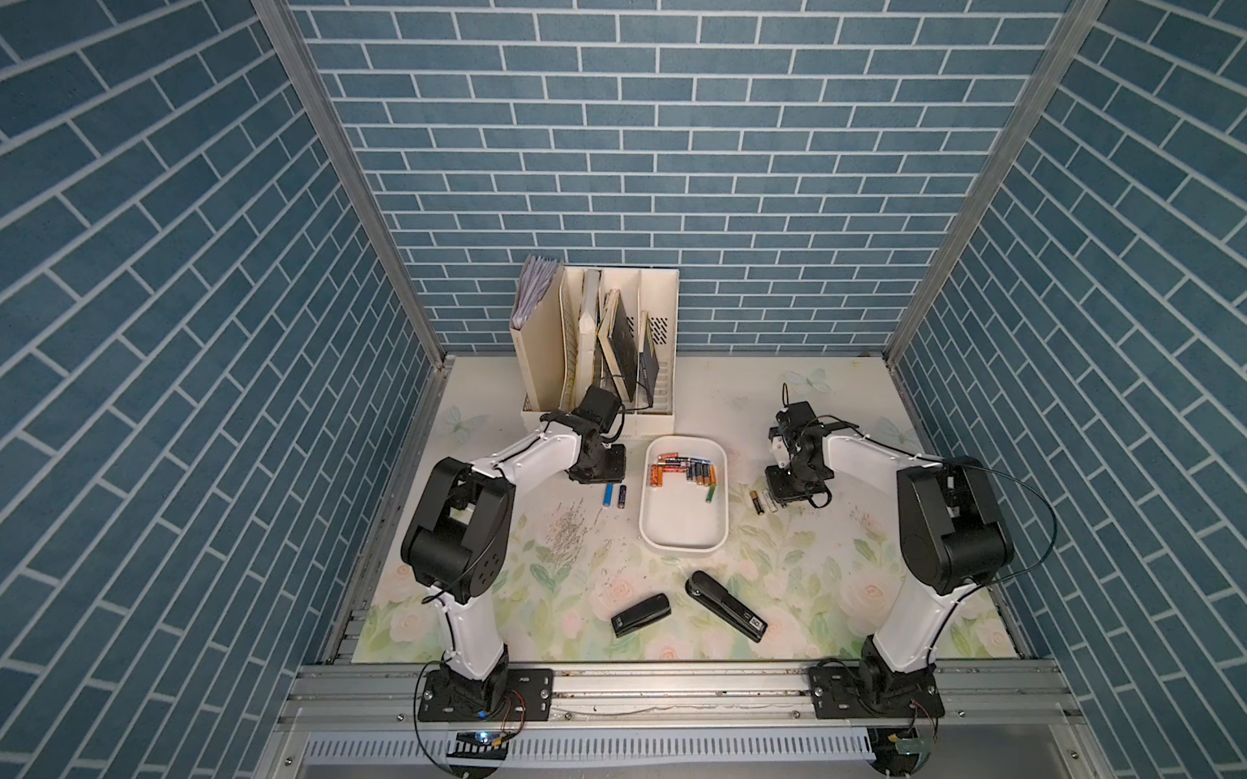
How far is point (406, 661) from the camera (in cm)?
79.0
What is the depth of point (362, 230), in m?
0.96
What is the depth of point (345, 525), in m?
0.90
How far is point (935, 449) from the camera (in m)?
1.11
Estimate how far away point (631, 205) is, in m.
0.96
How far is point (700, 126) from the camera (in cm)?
84.7
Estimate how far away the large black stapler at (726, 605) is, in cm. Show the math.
Edges: (686, 577), (766, 633)
Real size: about 15.8 cm
Size in pixels = sqrt((766 - 686)^2 + (633 - 577)^2) = 98 px
Focal length: about 480 px
Depth = focal length * real size / size in pixels = 480 * 15.8 / 98 = 77.4 cm
